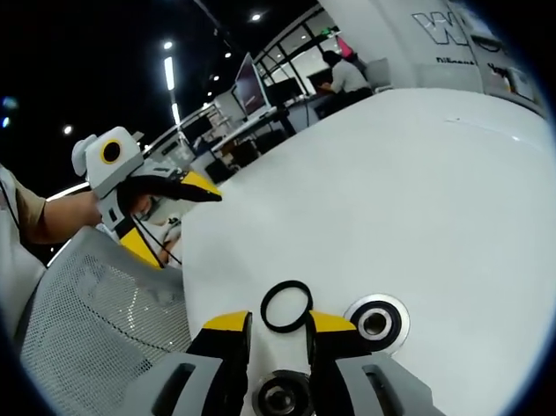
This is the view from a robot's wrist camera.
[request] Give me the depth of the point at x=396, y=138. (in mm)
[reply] 272 millimeters.
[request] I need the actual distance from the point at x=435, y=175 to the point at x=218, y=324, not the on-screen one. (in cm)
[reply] 25.5 centimeters.
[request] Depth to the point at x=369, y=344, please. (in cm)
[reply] 7.1 centimeters.
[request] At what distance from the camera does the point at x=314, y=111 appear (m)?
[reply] 1.784 meters.
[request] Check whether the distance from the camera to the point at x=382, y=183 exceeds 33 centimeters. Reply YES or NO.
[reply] NO.
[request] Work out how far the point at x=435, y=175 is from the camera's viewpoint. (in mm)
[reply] 160 millimeters.
